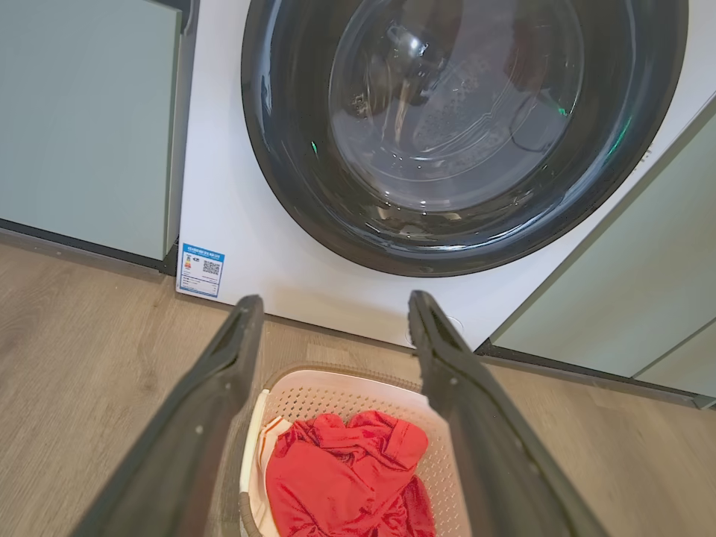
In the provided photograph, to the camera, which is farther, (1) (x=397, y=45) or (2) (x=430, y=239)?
(2) (x=430, y=239)

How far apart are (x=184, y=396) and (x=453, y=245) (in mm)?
495

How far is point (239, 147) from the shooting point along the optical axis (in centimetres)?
45.7

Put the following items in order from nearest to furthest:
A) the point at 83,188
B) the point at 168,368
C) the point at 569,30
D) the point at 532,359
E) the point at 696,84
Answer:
1. the point at 569,30
2. the point at 696,84
3. the point at 83,188
4. the point at 168,368
5. the point at 532,359

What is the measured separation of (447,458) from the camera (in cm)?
51.5

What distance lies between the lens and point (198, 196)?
508 mm

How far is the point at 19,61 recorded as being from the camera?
389 millimetres

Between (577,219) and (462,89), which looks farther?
(577,219)

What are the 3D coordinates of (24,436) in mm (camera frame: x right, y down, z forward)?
(-422, 214, 437)

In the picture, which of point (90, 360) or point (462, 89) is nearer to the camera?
point (462, 89)

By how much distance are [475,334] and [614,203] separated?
0.329 metres

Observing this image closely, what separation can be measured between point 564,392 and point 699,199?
51.8cm

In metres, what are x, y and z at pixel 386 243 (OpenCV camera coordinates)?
(0.041, -0.036, 0.528)

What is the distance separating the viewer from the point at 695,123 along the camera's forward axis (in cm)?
46.7

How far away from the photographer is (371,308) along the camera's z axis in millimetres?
667

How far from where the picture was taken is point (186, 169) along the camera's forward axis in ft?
1.581

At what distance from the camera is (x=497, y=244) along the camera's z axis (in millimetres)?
528

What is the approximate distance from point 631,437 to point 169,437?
109.5 centimetres

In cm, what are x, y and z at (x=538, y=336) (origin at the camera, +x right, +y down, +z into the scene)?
(37.1, 14.0, 76.3)

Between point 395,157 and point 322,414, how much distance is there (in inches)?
15.23

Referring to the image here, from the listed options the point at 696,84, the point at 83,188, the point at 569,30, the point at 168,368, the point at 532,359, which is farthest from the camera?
the point at 532,359

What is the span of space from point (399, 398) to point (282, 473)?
185 mm

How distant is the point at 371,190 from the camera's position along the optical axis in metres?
0.505
